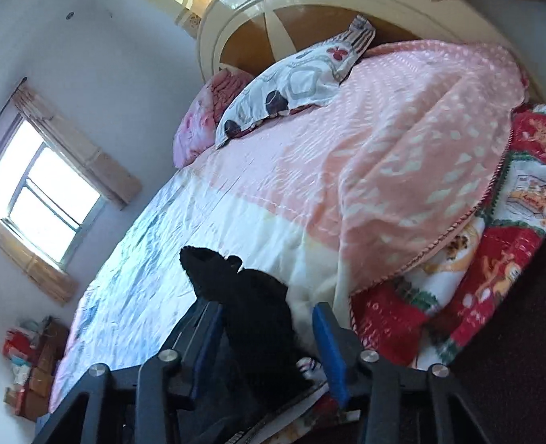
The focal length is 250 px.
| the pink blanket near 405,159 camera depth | 161mm |
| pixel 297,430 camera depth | 115mm |
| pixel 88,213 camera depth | 1963mm |
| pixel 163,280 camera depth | 461mm |
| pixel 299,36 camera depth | 698mm |
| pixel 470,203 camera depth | 137mm |
